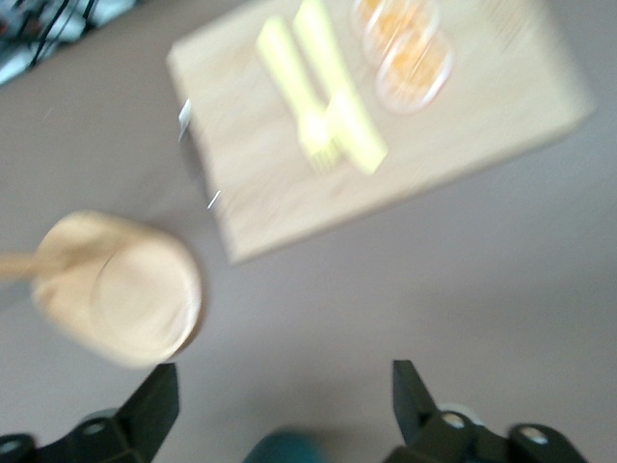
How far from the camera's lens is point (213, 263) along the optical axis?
0.394 m

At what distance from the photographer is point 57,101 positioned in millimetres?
461

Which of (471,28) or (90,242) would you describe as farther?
(90,242)

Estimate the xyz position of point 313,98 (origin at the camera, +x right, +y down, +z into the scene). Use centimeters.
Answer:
(0.3, -13.0, 36.2)

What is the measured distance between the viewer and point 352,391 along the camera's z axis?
349mm

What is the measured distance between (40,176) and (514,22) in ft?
1.786

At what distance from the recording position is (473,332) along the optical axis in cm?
32.4

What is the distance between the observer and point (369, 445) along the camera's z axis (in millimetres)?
343

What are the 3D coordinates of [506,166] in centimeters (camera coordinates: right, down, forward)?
(17.1, -5.8, 32.5)

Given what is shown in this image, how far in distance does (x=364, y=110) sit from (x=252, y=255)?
0.588ft

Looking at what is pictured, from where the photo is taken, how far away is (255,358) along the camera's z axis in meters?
0.377

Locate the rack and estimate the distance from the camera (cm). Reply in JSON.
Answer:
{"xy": [39, 29], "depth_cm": 46.1}

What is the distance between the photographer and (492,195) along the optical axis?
327mm

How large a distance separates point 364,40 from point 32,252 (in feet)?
1.514

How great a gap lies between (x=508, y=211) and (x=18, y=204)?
56.2 centimetres

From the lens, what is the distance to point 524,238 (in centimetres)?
31.8

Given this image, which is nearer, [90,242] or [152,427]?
[152,427]

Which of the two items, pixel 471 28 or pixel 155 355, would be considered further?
pixel 155 355
